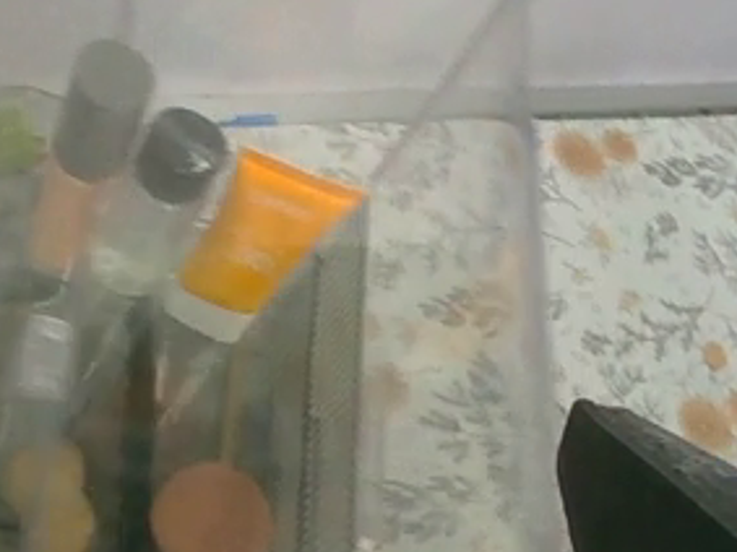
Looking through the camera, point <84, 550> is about 44 cm away.
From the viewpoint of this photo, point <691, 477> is 11 cm away.
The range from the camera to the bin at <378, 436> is 42 cm.
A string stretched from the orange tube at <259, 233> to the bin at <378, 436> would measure 9 cm.
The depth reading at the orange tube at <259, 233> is 41 cm.
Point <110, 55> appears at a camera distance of 37 cm.
